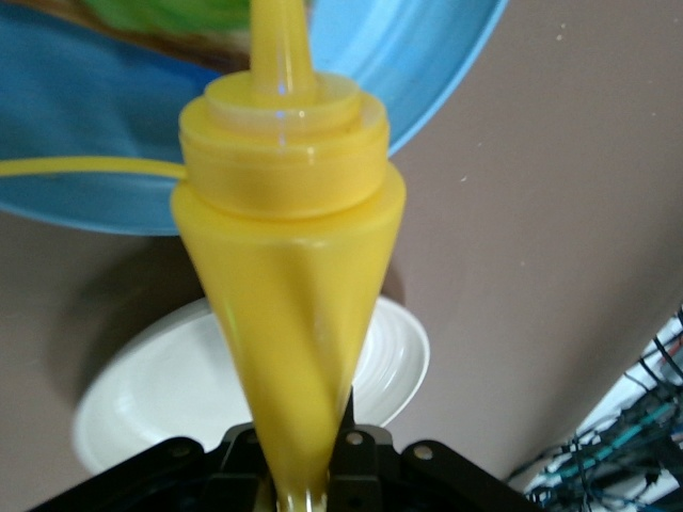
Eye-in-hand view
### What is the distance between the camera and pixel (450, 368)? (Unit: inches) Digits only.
14.2

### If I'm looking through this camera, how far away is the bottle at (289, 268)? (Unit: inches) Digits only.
3.5

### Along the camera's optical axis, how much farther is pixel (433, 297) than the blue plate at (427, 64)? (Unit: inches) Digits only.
5.2

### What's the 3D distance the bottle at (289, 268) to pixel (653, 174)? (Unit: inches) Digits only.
11.5

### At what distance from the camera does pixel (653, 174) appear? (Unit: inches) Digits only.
10.7

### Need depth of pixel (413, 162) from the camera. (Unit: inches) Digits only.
7.9

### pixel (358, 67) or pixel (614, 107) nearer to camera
pixel (358, 67)

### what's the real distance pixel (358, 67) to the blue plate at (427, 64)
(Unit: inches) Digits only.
1.0

